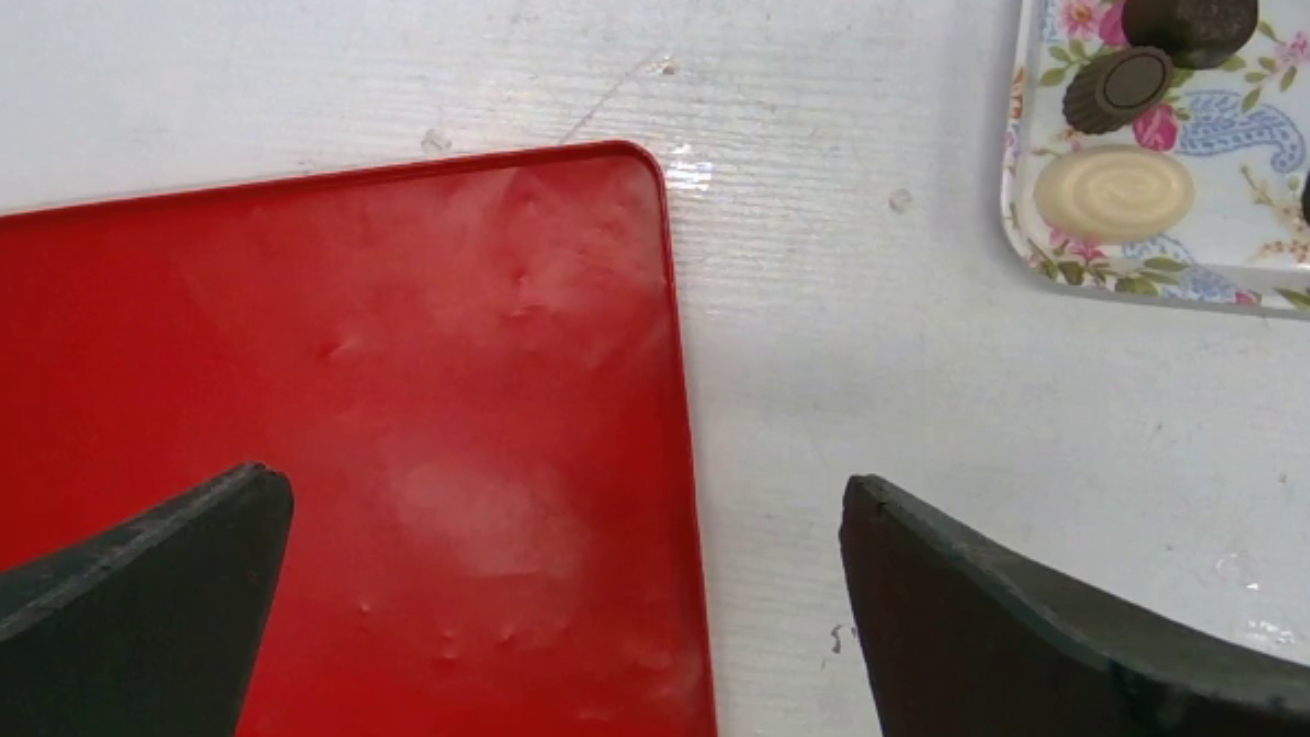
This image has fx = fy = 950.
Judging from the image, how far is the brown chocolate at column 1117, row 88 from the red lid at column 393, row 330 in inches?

roughly 8.3 inches

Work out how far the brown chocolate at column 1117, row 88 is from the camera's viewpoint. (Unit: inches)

9.7 inches, roughly.

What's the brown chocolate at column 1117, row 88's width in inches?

0.7 inches wide.

